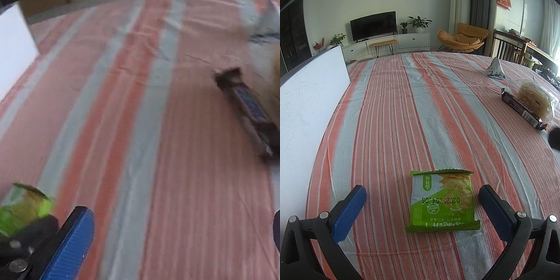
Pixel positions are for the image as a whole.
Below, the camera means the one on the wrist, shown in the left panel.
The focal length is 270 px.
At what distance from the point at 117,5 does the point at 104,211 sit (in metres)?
0.430

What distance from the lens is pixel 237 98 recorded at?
20.9 cm

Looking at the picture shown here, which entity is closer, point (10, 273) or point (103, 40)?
point (10, 273)

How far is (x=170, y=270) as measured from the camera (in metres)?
0.151

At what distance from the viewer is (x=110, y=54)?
0.345 meters

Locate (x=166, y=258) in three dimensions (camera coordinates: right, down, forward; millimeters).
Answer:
(15, 74, 158)

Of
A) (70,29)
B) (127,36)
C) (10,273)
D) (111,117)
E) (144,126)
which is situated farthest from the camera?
(70,29)

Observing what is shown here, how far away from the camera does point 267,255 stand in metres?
0.139

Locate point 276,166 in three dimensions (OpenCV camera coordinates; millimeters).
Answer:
(98, 19, 177)

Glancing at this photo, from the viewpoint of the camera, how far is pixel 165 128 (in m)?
0.231

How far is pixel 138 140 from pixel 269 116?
110 mm

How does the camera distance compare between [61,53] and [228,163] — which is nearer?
[228,163]

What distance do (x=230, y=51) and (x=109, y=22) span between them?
234 mm

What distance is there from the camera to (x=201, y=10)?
381 millimetres

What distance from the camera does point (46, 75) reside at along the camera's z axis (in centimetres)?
36.0

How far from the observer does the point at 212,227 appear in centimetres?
16.2

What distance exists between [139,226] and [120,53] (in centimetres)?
23.8

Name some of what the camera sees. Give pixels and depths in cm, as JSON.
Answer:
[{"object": "dark chocolate bar", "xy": [254, 113], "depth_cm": 19.3}]
